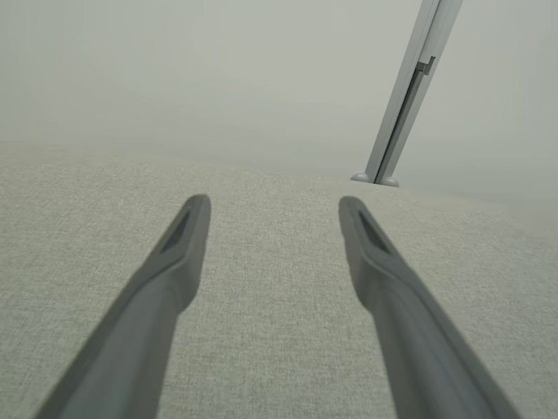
Q: Which sits closer to the camera, the spot at pixel [512, 259] or the spot at pixel [505, 103], in this frame?
A: the spot at pixel [512, 259]
Q: Tell me the distance between the camera and the spot at pixel [283, 261]. Give it in centimeters.
A: 27.9 cm
Q: Does the spot at pixel [268, 29] or the spot at pixel [490, 184] sit farther from the camera?
A: the spot at pixel [490, 184]
Q: Between the spot at pixel [283, 261] and the spot at pixel [490, 184], what's the distance? Give it in centimeters.
A: 68.7 cm
